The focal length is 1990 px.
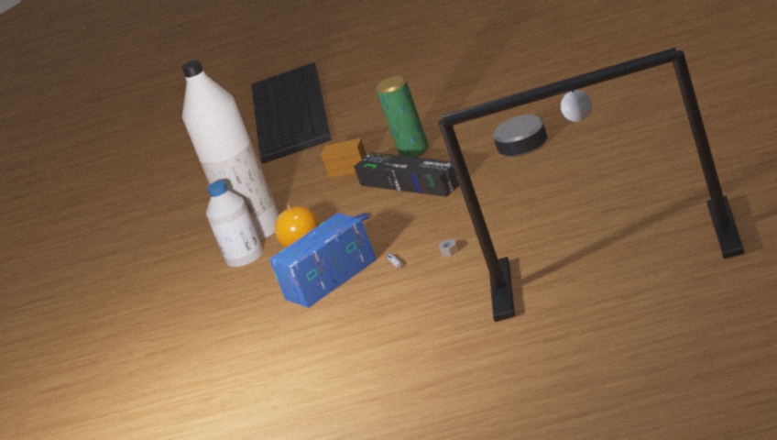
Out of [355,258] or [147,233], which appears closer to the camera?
[355,258]

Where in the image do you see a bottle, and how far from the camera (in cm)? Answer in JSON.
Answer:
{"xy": [232, 225], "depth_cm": 317.1}

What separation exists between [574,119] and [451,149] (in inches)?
6.86

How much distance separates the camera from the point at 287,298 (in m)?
3.046

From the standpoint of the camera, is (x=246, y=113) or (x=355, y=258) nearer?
(x=355, y=258)

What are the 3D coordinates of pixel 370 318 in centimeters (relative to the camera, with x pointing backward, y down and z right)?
(-292.0, 14.4, -2.6)

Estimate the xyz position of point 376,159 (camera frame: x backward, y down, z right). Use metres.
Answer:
(-3.300, -0.101, -0.020)

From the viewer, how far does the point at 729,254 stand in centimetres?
274.4

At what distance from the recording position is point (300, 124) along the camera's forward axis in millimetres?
3592

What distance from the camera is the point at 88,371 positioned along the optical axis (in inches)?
120.26

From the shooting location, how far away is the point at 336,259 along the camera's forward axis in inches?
119.07

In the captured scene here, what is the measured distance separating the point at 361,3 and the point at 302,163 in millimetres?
698

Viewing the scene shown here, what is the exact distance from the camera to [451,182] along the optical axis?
10.464 ft

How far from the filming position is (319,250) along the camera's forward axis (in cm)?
300.1

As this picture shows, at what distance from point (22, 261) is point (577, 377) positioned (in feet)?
4.125

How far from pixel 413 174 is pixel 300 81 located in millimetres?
622

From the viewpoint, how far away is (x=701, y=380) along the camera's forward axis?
2512 millimetres

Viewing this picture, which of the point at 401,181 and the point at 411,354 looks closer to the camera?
the point at 411,354

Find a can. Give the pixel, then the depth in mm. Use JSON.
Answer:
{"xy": [402, 116], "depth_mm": 3312}
